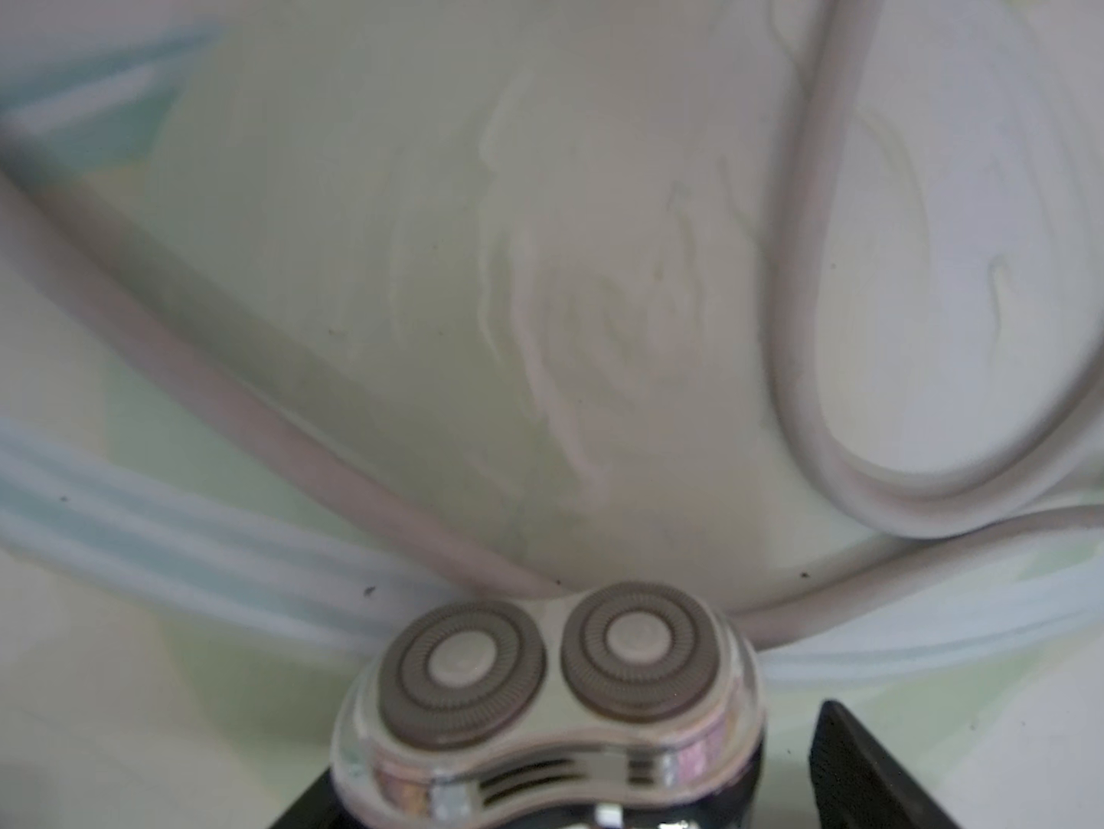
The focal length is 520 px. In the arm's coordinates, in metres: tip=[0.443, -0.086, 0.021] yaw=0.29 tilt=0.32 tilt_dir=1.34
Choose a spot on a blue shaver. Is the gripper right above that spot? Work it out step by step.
Blue shaver: at (551, 685)
Going straight down, the gripper lands at: (619, 736)
Gap right in the image ≈ -0.012 m
Gap up in the image ≈ 0.027 m
Image right, in the arm's axes = (cos(yaw), sin(yaw)) = (cos(0.29), sin(0.29)) = (0.958, 0.286)
Image up, in the arm's axes = (-sin(yaw), cos(yaw)) = (-0.286, 0.958)
Move = gap right · image right + gap up · image up = -0.012 · (0.958, 0.286) + 0.027 · (-0.286, 0.958) = (-0.019, 0.022) m
Target = tip + move = (0.443, -0.086) + (-0.019, 0.022) = (0.424, -0.064) m
Length of the move = √((-0.019)² + 0.022²) = 0.029 m
Lined up (within 0.02 m)? 0.029 ≥ 0.02, so no
